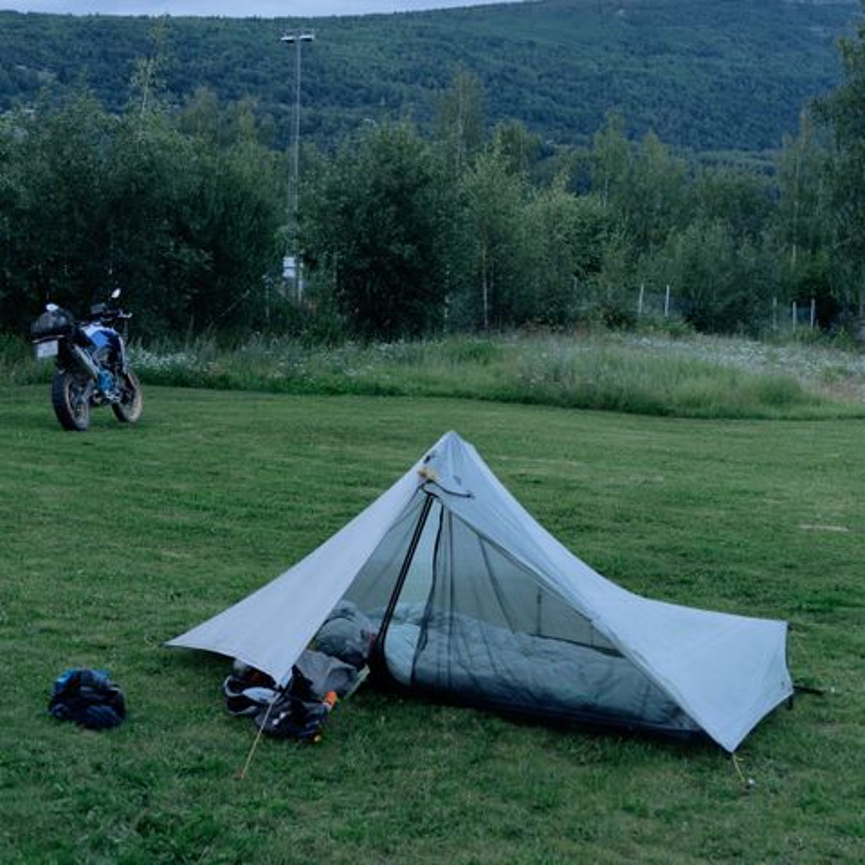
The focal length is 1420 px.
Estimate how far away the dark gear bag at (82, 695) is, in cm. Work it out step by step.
Endpoints: (48, 704), (125, 704)
Physical span ≈ 32.1 cm
Span in the image = 125 - 48 = 77 px
Depth = focal length · physical span / span in the image = 1420 · 32.1 / 77 = 592.0 cm
